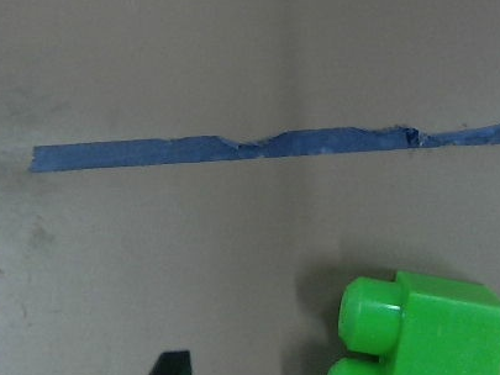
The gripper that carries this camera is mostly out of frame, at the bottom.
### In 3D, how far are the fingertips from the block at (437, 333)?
Estimated at 1.9 inches.

